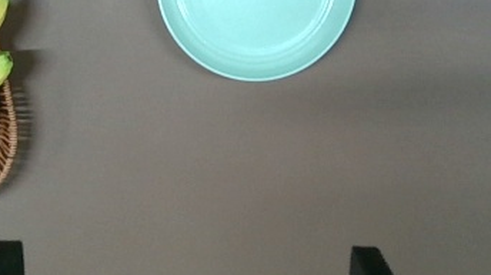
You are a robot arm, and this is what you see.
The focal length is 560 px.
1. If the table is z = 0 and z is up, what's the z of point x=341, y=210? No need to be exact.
Its height is 0 cm.
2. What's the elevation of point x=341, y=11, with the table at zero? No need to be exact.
It's 2 cm up.
